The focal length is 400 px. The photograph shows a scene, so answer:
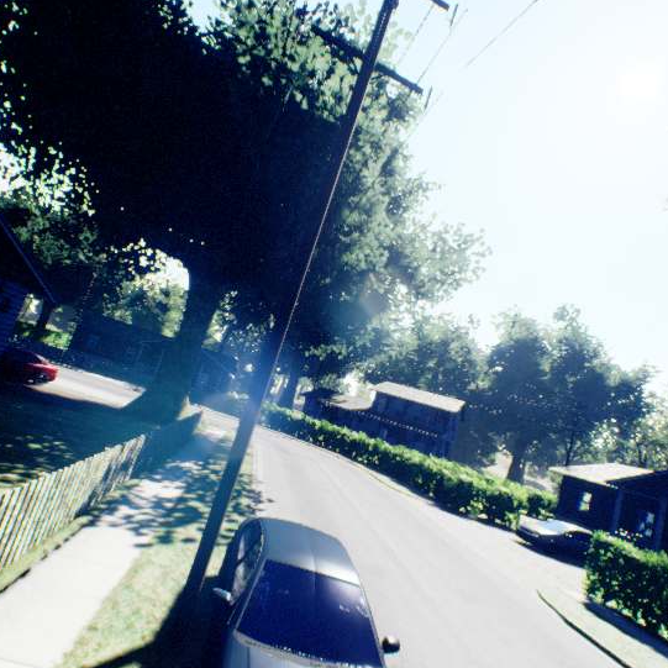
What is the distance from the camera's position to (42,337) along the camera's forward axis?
59364 mm

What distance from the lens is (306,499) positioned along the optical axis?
14840mm

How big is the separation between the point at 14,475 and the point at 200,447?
380 inches

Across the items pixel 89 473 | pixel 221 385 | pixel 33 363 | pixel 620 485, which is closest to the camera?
pixel 89 473

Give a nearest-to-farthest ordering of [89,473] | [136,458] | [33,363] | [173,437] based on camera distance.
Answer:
[89,473]
[136,458]
[173,437]
[33,363]

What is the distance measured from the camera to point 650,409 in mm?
76534

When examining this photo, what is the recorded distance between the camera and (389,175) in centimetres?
2655

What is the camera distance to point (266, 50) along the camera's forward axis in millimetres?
14395

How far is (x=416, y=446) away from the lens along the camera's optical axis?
49.8 m

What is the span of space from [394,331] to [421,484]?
146 feet

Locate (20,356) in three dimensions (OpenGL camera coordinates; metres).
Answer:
(-16.04, -1.17, -19.54)

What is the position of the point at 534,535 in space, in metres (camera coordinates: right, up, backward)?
(10.01, -10.16, -19.79)

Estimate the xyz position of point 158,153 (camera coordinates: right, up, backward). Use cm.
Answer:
(-795, 809, -1794)

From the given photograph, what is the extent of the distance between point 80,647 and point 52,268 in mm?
62098

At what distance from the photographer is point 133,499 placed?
8978 millimetres

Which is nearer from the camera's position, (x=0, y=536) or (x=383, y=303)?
(x=0, y=536)

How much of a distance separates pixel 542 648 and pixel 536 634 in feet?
2.52

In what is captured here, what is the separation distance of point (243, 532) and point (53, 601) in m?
2.55

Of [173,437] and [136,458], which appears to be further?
[173,437]

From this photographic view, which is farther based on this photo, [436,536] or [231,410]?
[231,410]

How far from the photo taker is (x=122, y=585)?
5542 mm

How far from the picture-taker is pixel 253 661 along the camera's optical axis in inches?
136

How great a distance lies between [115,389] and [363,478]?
66.6 feet
